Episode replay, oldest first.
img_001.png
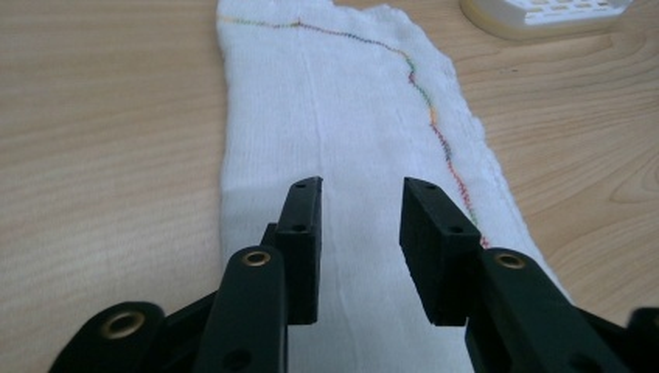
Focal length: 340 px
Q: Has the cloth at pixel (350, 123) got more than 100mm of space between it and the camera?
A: yes
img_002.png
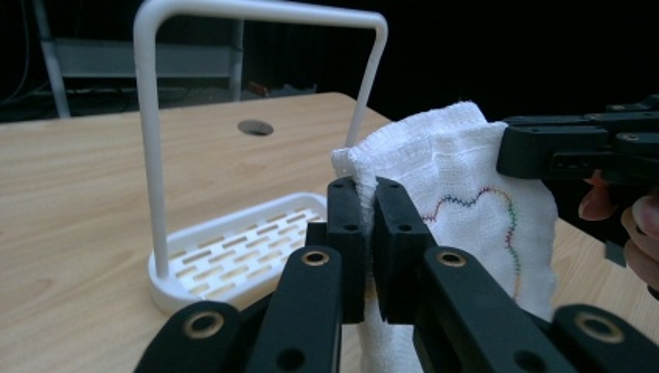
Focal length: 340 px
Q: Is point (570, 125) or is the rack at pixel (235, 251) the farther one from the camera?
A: rack at pixel (235, 251)
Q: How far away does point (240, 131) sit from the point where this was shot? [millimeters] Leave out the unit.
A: 452
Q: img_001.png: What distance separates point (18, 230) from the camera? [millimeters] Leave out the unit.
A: 120
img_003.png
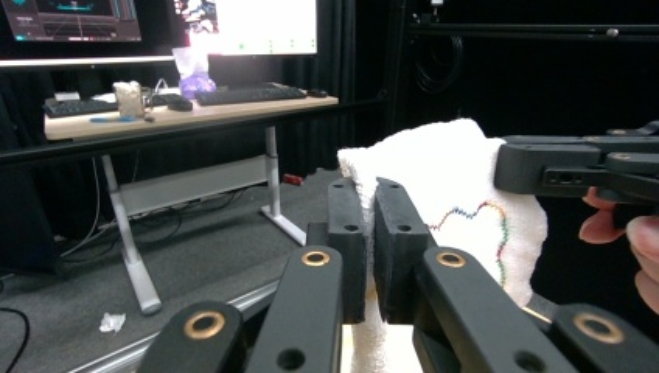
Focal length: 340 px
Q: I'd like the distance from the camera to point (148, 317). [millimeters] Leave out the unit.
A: 1285
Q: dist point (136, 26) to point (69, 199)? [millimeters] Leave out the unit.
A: 926
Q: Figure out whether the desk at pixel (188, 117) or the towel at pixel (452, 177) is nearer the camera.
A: towel
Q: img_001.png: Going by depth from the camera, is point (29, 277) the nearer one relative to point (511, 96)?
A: yes
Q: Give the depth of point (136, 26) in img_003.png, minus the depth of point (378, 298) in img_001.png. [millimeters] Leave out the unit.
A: 1173
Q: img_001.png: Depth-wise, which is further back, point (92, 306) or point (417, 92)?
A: point (417, 92)
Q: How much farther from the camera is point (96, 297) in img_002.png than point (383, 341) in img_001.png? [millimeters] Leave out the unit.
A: 113
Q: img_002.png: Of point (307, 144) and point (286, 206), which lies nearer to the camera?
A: point (286, 206)
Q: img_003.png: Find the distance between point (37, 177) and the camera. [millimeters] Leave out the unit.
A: 1568
